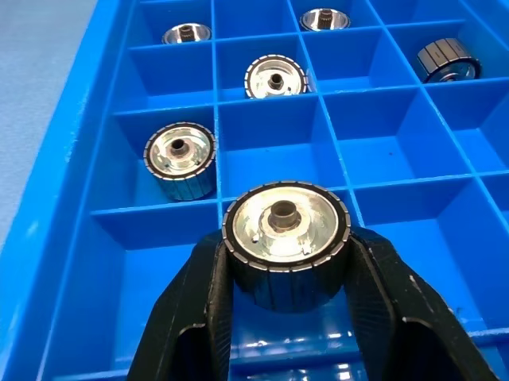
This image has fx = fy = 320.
Question: Suppose a camera move to centre the blue tray located at (412, 152) is too large. Which side of centre will the blue tray located at (412, 152) end up on, right or left? Answer in JSON.
Answer: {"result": "left"}

Question: Suppose I mirror this picture across its horizontal axis. Would the blue tray located at (412, 152) then appear on the right or left? Answer in JSON.
Answer: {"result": "right"}

